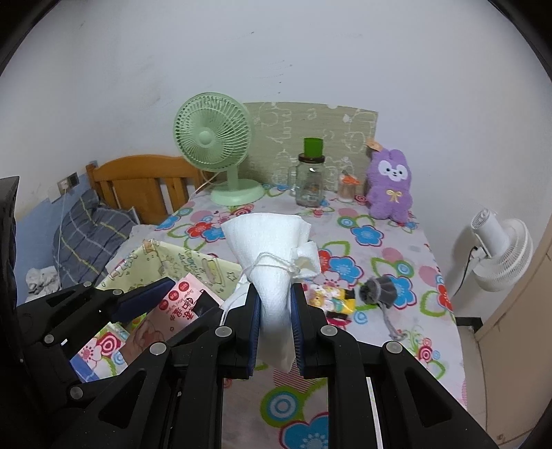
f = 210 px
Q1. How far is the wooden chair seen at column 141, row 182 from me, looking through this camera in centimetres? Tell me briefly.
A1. About 85.1 cm.

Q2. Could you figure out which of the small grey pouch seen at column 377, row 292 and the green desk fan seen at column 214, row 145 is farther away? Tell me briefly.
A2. The more distant is the green desk fan.

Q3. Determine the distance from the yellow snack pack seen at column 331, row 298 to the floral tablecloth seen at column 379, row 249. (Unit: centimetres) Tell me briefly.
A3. The distance is about 20.8 cm.

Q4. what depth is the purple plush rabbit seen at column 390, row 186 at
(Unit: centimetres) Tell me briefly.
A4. 50.0 cm.

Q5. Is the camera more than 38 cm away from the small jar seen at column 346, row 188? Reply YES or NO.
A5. YES.

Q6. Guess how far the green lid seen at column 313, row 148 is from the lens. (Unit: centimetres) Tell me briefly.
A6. Approximately 50.3 cm.

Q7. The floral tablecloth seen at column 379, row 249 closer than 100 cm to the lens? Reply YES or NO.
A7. YES.

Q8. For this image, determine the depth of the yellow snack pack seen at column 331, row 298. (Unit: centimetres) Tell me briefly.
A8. Approximately 30.3 cm.

